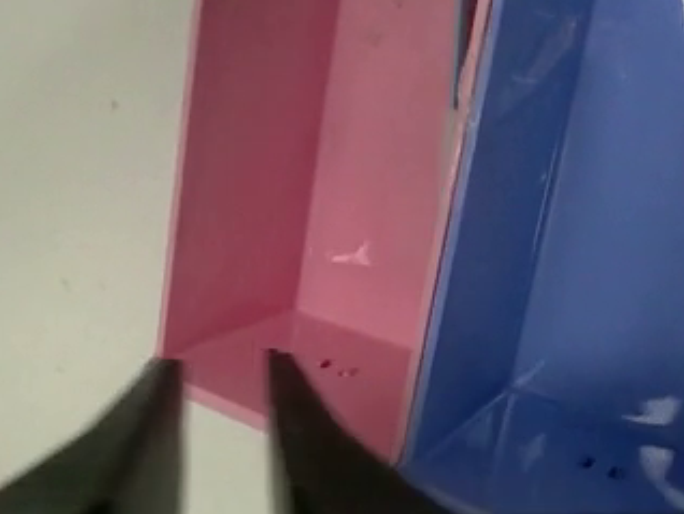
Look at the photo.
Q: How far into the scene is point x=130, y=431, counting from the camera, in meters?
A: Approx. 0.104 meters
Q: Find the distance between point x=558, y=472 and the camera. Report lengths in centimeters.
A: Approx. 20.6 centimeters
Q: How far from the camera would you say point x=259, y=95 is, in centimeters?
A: Approx. 23.4 centimeters
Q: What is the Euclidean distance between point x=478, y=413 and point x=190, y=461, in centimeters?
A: Approx. 13.6 centimeters
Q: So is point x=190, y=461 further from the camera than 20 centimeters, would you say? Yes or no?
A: Yes
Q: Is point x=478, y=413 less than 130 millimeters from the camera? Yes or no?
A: No
